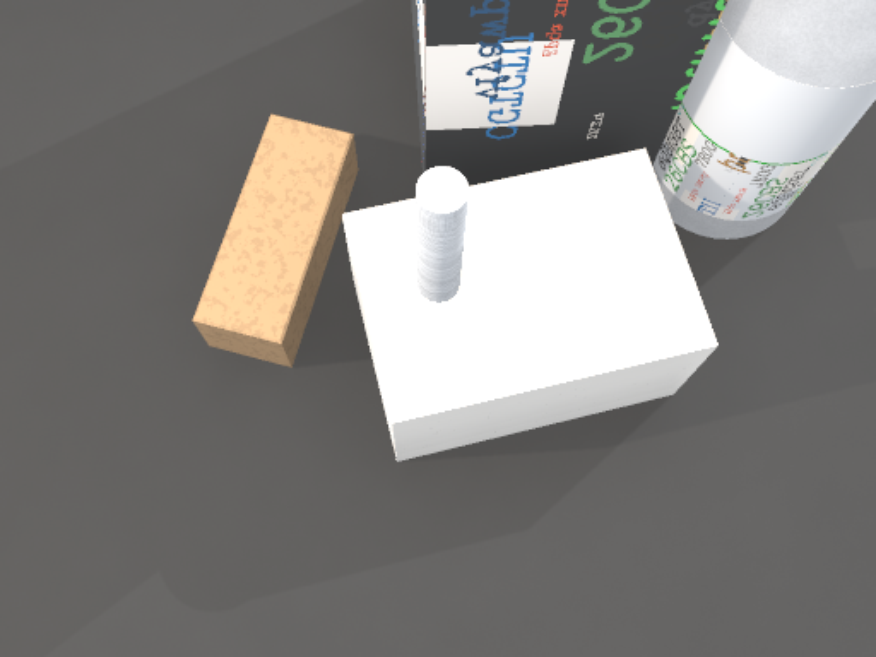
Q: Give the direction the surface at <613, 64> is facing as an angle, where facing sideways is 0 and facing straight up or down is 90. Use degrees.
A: 0 deg
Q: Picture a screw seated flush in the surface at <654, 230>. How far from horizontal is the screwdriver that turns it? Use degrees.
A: 90 deg
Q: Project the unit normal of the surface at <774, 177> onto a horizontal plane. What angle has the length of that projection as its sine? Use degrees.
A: 90 deg
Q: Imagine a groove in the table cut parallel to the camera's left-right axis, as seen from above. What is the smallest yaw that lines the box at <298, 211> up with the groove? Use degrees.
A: 75 deg
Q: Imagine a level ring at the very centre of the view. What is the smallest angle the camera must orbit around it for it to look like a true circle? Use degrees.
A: 20 deg
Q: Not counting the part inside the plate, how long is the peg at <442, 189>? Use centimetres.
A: 5.7 cm
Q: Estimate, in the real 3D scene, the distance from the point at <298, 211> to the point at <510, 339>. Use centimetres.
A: 8.9 cm
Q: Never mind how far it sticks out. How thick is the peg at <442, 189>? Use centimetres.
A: 1.2 cm
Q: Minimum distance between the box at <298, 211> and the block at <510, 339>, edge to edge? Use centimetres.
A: 1.1 cm
